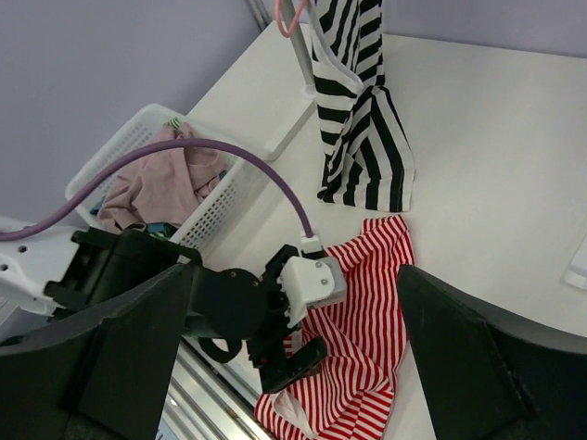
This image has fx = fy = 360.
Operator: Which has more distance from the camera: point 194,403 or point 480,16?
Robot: My answer is point 480,16.
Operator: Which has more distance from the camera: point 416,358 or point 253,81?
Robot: My answer is point 253,81.
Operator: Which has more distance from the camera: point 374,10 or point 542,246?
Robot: My answer is point 374,10.
